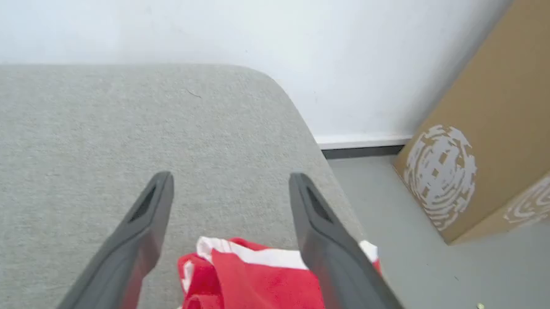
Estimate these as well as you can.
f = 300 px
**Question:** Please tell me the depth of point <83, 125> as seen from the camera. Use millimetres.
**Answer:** 275 millimetres or so.

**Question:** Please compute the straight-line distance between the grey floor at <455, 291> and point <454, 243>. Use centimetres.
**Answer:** That's roughly 10.8 centimetres.

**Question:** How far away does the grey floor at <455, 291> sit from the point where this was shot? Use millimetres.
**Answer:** Approximately 676 millimetres.

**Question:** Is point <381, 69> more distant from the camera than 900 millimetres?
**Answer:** no

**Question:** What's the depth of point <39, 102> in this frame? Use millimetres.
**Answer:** Close to 284 millimetres.

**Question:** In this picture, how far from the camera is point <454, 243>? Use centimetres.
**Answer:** Its depth is about 73.9 centimetres.

